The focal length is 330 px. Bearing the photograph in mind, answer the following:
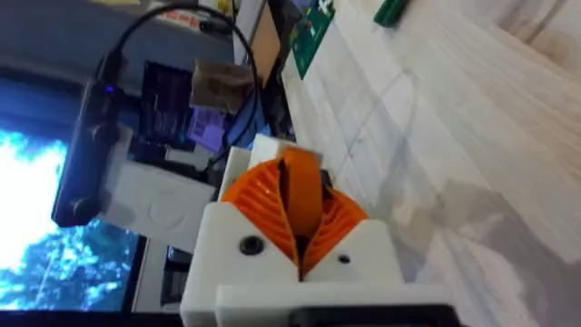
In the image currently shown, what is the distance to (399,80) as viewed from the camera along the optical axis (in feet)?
1.309

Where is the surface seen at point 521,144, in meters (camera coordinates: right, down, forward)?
(0.168, -0.010, 0.245)

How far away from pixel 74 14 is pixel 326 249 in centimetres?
324.7

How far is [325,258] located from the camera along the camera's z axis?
0.472 ft

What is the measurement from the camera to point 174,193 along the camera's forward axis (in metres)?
0.272

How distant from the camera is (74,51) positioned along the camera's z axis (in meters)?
2.567

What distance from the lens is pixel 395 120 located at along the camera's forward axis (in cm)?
39.3

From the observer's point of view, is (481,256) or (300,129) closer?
(481,256)

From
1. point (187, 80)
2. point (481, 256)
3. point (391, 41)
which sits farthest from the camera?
point (187, 80)

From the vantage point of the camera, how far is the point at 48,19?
8.347 feet

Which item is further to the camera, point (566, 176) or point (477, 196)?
point (477, 196)

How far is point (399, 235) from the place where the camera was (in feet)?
1.133

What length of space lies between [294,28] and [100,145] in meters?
0.606

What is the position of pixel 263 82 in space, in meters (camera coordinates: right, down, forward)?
(-0.136, -0.340, 1.473)

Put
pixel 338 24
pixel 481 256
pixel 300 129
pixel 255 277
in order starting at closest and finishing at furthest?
pixel 255 277 → pixel 481 256 → pixel 338 24 → pixel 300 129

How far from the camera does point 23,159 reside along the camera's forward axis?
2.881 m

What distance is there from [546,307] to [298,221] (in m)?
0.173

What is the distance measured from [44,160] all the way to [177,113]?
1787 mm

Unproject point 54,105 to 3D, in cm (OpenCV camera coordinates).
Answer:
(-186.4, -41.3, 258.4)

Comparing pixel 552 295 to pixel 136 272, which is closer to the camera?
pixel 552 295

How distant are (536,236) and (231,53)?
3208 millimetres

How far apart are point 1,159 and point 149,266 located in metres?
1.544

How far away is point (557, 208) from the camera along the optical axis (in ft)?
0.705
